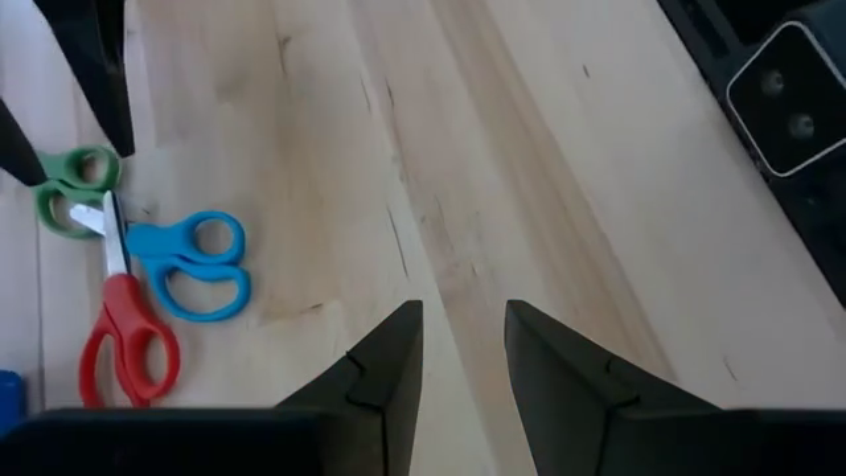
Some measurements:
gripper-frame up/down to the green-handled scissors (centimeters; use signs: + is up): +1.3
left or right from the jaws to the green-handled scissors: left
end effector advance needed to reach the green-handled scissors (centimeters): 15.6
